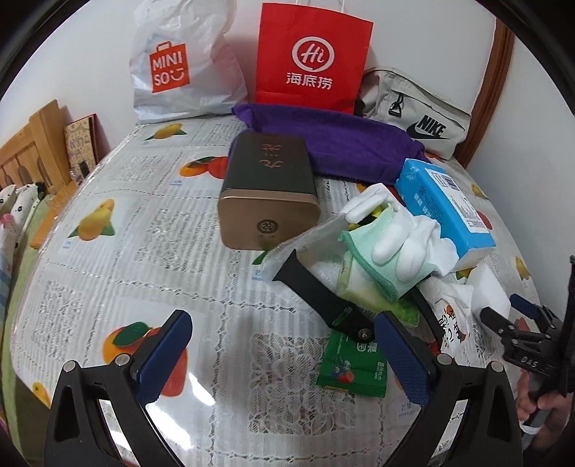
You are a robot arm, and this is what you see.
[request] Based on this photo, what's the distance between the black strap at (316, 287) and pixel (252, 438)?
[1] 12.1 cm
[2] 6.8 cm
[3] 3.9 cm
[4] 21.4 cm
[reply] 1
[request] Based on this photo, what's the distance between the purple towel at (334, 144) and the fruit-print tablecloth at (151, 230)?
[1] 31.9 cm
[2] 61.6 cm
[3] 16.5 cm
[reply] 1
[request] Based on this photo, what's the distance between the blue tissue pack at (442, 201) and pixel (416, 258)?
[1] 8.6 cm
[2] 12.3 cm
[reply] 2
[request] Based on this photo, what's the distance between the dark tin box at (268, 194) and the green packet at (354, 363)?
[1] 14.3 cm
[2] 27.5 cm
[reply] 1
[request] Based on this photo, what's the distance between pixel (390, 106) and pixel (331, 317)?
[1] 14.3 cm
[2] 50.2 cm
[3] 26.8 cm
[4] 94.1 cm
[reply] 2
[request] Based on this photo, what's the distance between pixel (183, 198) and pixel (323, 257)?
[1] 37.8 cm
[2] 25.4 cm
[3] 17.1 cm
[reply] 3
